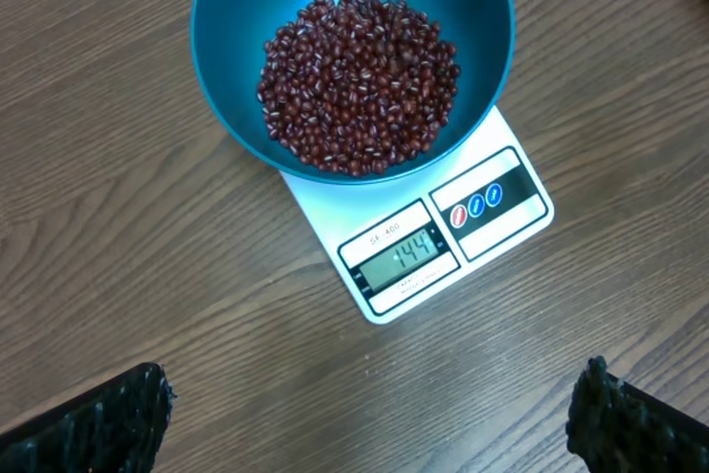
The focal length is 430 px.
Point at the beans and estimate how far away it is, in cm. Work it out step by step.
Location: (355, 86)
Opposite edges: (257, 88), (457, 88)
Size in pixels = 457 − 257 = 200 px
Real size ≈ 12.7 cm
Depth = focal length × real size ÷ size in pixels = 430 × 12.7 ÷ 200 = 27.3 cm
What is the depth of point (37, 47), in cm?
32.7
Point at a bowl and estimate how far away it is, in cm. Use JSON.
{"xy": [225, 79], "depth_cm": 24.0}
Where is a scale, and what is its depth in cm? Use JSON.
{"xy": [482, 216], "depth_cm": 29.5}
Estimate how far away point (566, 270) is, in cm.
30.9
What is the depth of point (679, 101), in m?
0.32
